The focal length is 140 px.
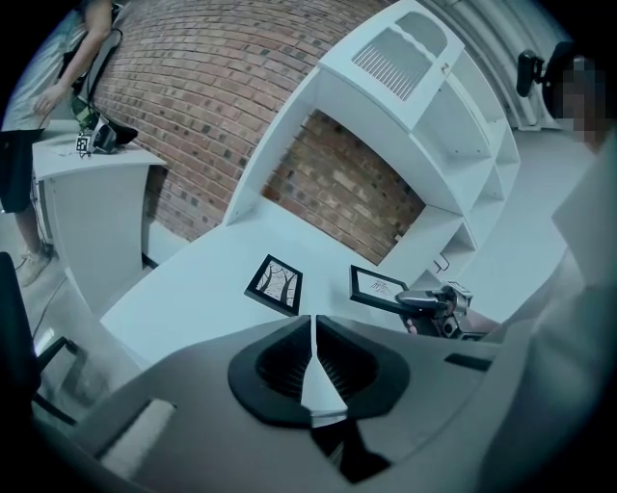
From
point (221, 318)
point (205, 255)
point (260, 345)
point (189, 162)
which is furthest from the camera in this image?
point (189, 162)

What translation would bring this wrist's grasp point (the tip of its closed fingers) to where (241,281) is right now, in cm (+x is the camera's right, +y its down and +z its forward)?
(-15.0, 2.3, 16.7)

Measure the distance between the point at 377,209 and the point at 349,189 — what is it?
187mm

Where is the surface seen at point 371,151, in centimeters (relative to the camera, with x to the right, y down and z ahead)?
(28.4, -44.0, 59.5)

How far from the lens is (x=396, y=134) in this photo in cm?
34.2

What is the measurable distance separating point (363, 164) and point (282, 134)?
41.4 cm

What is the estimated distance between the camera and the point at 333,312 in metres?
0.36

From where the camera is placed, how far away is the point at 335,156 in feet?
1.98

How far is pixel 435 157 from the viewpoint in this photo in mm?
537

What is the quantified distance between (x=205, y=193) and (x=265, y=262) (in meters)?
0.59

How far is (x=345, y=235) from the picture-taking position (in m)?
0.77

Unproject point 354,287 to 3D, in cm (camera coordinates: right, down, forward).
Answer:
(8.3, 8.4, 27.2)

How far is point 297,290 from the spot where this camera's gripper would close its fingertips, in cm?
24.1

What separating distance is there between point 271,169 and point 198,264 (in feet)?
1.49

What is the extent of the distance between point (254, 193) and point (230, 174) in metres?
0.24

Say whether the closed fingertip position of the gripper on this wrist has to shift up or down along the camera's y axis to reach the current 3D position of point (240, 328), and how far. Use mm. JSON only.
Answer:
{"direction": "down", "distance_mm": 79}

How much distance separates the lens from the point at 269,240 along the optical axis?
1.597 feet

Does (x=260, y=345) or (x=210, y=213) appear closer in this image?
(x=260, y=345)

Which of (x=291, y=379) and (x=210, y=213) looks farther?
(x=210, y=213)

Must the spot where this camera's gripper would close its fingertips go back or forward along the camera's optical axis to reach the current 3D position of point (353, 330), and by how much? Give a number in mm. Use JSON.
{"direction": "back", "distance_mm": 34}

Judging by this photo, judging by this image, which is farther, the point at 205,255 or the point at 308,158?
the point at 308,158

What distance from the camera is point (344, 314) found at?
37.5 centimetres

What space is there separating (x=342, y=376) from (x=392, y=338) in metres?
0.04

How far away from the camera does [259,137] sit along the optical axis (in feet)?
1.80

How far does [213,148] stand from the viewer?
1.797 feet

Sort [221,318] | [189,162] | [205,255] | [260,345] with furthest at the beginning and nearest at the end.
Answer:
1. [189,162]
2. [205,255]
3. [221,318]
4. [260,345]

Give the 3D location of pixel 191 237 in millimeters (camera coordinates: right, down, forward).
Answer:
(-715, -42, 729)
